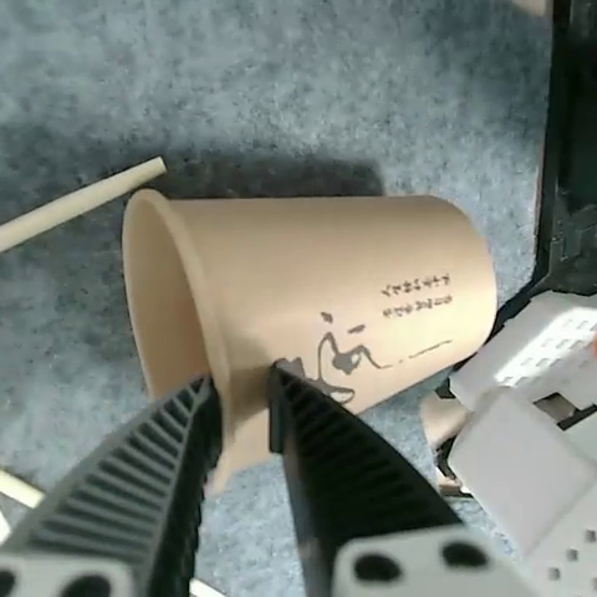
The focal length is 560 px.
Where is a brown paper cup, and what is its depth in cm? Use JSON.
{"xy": [366, 292], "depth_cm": 16.1}
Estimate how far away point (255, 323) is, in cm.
14.0
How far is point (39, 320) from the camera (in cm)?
18.4
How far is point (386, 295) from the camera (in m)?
0.165
